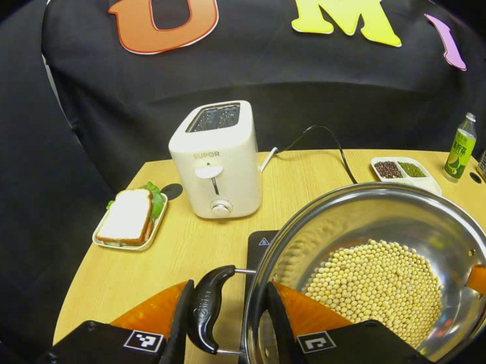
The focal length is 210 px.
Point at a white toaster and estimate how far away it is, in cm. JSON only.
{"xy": [214, 138], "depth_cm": 25.4}
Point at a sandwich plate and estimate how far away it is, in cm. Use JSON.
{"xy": [106, 245], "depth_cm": 30.1}
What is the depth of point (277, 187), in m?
0.397
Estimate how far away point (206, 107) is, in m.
0.375
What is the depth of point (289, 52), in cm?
37.7
